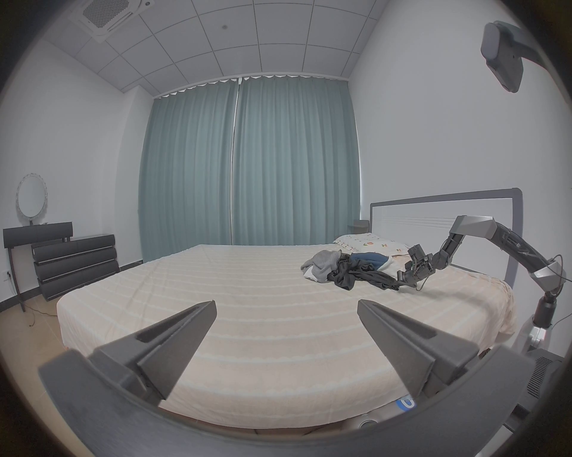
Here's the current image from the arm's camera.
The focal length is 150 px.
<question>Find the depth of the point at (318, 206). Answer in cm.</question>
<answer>About 192.7 cm.</answer>
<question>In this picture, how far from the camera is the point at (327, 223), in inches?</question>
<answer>About 77.3 in.</answer>
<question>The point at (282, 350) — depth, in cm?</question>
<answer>About 30.5 cm.</answer>
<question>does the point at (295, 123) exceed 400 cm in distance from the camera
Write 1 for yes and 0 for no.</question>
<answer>0</answer>
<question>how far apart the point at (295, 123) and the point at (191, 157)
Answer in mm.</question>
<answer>About 1512 mm.</answer>
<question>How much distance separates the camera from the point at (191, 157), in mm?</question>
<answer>About 1831 mm.</answer>
